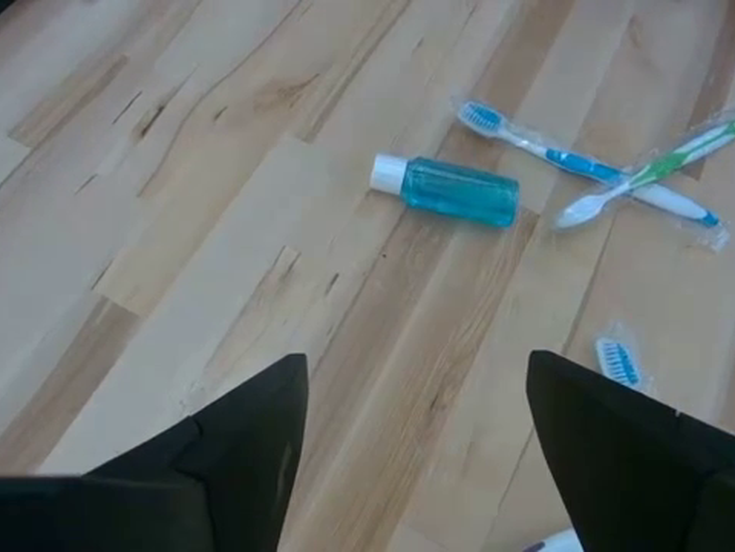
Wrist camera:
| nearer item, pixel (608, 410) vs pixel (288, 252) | pixel (608, 410) |
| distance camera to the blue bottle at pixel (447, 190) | 11.8 inches |
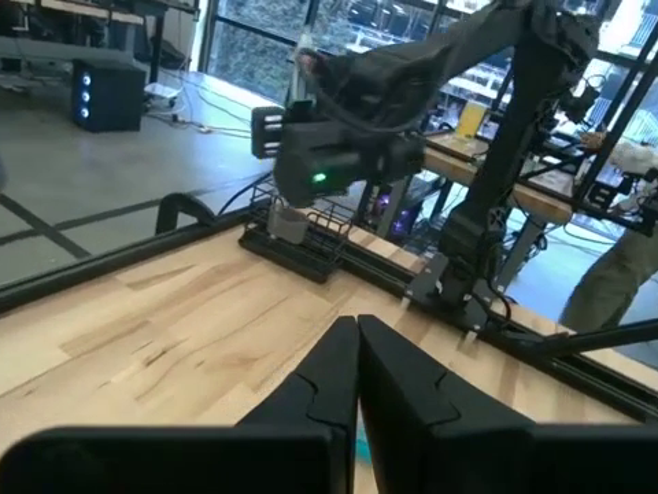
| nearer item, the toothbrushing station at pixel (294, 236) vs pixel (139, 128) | the toothbrushing station at pixel (294, 236) |
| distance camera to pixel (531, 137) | 22.3 inches |
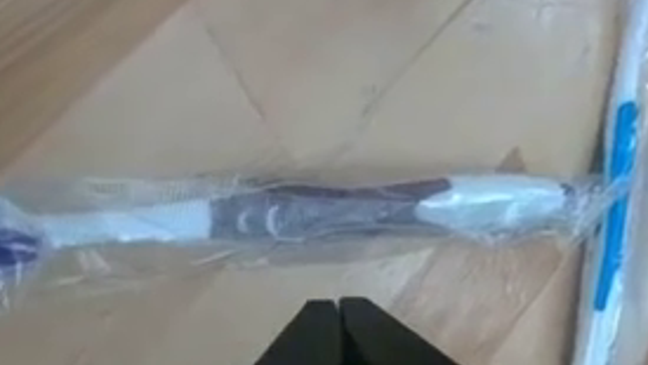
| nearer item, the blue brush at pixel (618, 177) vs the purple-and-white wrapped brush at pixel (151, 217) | the purple-and-white wrapped brush |
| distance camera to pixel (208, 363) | 5.8 inches |
